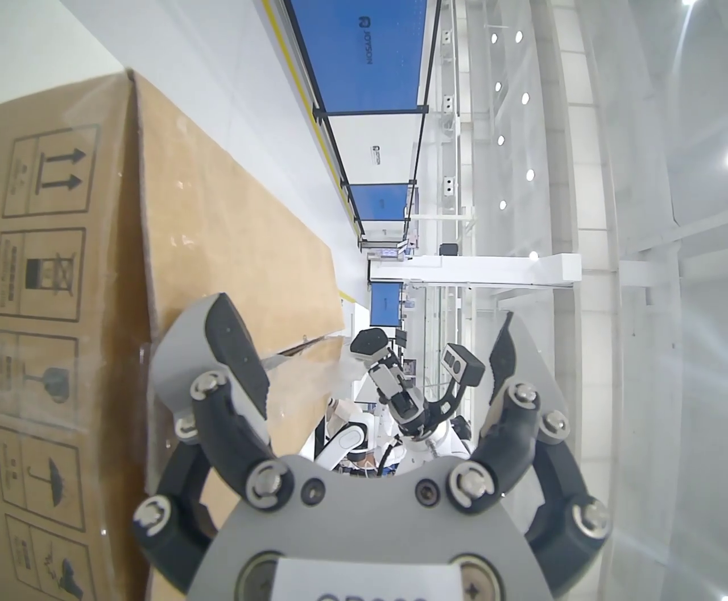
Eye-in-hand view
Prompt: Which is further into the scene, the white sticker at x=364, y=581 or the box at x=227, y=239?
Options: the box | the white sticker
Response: the box

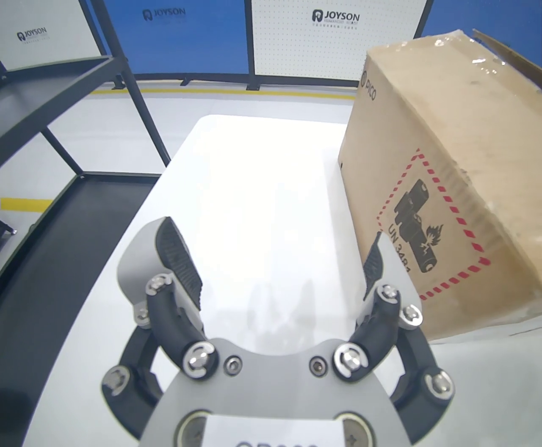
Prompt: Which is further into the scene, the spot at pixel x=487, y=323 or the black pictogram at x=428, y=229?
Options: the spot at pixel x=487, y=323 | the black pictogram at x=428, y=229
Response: the black pictogram at x=428, y=229

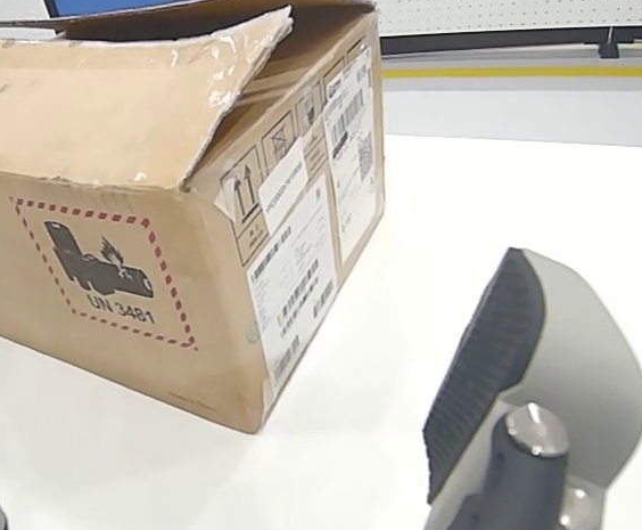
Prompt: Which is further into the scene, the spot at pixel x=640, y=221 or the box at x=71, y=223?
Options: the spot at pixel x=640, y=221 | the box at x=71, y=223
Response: the spot at pixel x=640, y=221

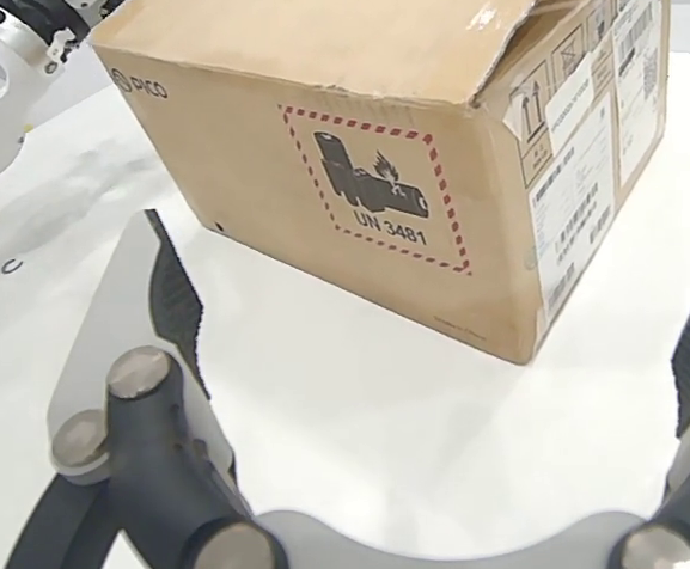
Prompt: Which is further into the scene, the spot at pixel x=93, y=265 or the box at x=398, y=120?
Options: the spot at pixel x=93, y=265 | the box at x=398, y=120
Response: the spot at pixel x=93, y=265

